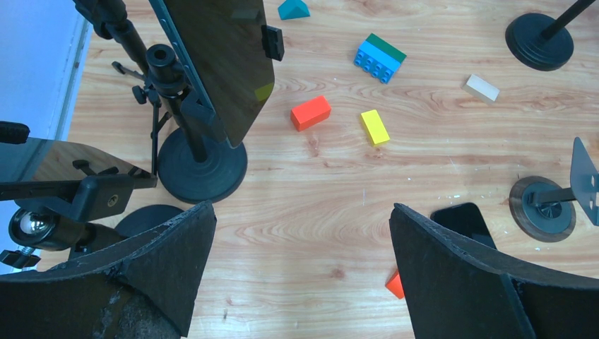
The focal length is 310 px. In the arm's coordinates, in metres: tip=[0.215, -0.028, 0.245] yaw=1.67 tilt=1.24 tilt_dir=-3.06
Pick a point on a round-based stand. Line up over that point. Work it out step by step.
Round-based stand: pixel (198, 181)
Where the gripper would land: (287, 254)
Gap right in the image ≈ -0.111 m
Gap up in the image ≈ 0.081 m
Image right, in the arm's axes = (cos(yaw), sin(yaw)) = (cos(1.67), sin(1.67)) = (-0.099, 0.995)
Image up, in the arm's axes = (-sin(yaw), cos(yaw)) = (-0.995, -0.099)
Move = gap right × image right + gap up × image up = -0.111 × (-0.099, 0.995) + 0.081 × (-0.995, -0.099) = (-0.070, -0.118) m
Goal = tip + move = (0.215, -0.028) + (-0.070, -0.118) = (0.145, -0.146) m
Distance to move = √((-0.070)² + (-0.118)²) = 0.137 m
Lined up before moving (within 0.02 m)? 0.137 ≥ 0.02, so no
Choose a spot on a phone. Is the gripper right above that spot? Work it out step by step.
Phone: pixel (458, 218)
Where the gripper would land: (287, 254)
Gap right in the image ≈ 0.224 m
Gap up in the image ≈ 0.049 m
Image right, in the arm's axes = (cos(yaw), sin(yaw)) = (cos(1.67), sin(1.67)) = (-0.099, 0.995)
Image up, in the arm's axes = (-sin(yaw), cos(yaw)) = (-0.995, -0.099)
Move = gap right × image right + gap up × image up = 0.224 × (-0.099, 0.995) + 0.049 × (-0.995, -0.099) = (-0.071, 0.218) m
Goal = tip + move = (0.215, -0.028) + (-0.071, 0.218) = (0.144, 0.190) m
Distance to move = √((-0.071)² + 0.218²) = 0.229 m
Lined up (within 0.02 m)? 0.229 ≥ 0.02, so no
